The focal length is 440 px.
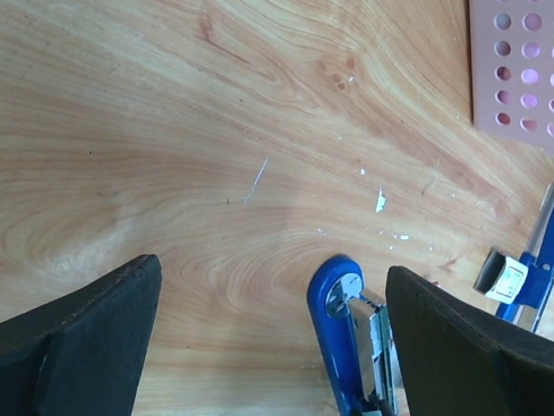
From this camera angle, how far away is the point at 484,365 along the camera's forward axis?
7.9cm

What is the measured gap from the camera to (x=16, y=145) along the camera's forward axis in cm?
13.4

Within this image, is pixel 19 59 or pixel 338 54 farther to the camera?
pixel 338 54

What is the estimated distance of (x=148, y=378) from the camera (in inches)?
7.58

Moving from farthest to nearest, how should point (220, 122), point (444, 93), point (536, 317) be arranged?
point (536, 317), point (444, 93), point (220, 122)

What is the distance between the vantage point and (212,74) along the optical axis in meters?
0.168

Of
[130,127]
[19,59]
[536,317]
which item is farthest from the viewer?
[536,317]

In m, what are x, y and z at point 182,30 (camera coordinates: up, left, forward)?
(0.062, 0.033, 0.156)

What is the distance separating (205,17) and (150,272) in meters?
0.092

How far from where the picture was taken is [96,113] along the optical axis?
146mm

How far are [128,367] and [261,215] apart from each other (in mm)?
100

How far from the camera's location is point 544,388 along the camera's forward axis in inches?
2.43

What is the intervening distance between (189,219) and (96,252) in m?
0.038

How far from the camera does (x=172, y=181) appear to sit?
0.171 metres

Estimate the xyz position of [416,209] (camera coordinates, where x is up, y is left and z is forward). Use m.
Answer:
(-0.001, -0.090, 0.286)

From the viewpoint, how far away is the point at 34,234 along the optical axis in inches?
5.70

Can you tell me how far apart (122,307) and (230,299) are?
99mm

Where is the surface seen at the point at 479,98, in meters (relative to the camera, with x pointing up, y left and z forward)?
(0.069, -0.127, 0.277)

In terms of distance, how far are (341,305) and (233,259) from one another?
0.256 ft

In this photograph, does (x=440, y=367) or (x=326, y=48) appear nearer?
(x=440, y=367)

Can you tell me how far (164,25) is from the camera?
0.496ft

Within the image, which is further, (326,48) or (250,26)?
(326,48)

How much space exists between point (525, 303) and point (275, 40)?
38.0 cm
